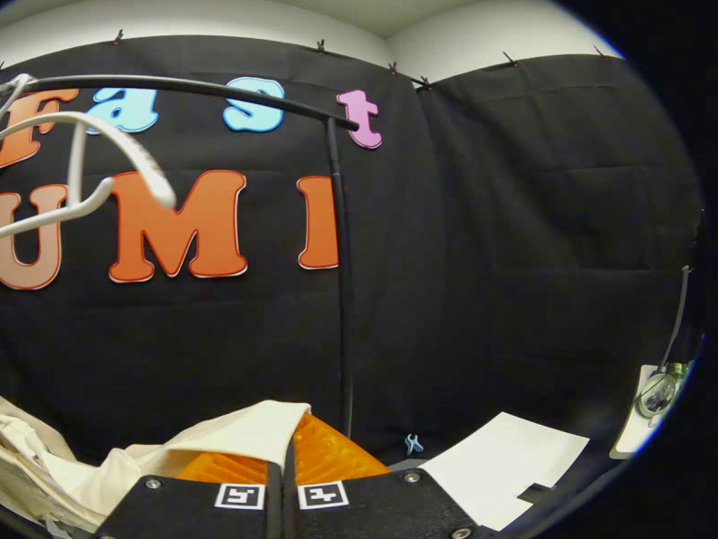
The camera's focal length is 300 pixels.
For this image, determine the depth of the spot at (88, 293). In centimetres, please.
46.7 centimetres

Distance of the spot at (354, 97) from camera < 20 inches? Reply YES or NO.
NO

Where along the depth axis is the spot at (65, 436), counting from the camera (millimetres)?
379 millimetres

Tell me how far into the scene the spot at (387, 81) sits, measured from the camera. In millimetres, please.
1027 millimetres

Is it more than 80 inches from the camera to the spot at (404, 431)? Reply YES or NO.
NO

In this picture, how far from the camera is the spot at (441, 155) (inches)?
44.5 inches

